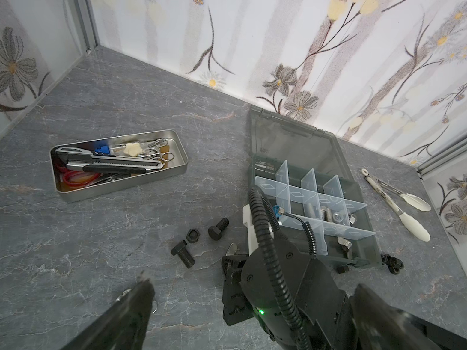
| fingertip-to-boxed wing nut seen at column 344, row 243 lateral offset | 212 mm to the right |
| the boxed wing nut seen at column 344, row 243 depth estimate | 454 mm |
